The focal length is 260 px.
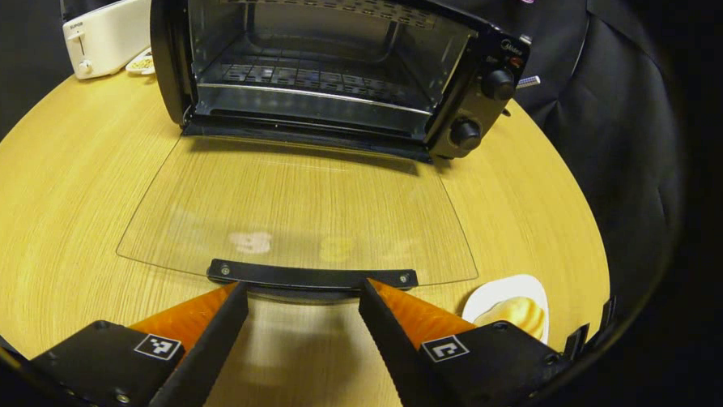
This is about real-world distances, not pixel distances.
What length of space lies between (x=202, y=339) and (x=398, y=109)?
0.251 metres

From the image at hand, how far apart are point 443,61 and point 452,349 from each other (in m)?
0.240

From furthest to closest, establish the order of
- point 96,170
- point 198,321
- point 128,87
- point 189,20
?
1. point 128,87
2. point 96,170
3. point 189,20
4. point 198,321

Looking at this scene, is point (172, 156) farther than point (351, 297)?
Yes

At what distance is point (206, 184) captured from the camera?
198 millimetres

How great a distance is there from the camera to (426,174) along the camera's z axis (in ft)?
0.907

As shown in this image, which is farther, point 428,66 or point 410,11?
point 428,66

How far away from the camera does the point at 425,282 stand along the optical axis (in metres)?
0.205

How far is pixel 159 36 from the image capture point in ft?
0.379

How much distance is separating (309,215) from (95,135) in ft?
0.966

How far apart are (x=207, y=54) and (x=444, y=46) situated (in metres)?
0.229

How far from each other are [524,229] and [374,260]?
0.670 feet

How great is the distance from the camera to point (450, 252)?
0.749 feet

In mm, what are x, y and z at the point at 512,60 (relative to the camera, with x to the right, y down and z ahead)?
(141, -130, 163)

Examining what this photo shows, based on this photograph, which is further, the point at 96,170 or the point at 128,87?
the point at 128,87

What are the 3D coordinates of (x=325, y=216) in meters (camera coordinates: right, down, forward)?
(-0.030, 0.013, 0.215)

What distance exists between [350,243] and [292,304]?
0.234ft

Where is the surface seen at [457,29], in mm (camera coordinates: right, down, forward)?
(89, -154, 156)

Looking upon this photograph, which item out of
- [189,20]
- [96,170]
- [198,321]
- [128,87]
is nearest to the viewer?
[198,321]

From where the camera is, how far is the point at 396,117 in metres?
0.242

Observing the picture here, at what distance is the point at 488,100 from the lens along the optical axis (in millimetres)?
204

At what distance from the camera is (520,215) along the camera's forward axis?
284 millimetres

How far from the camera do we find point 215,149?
0.222m
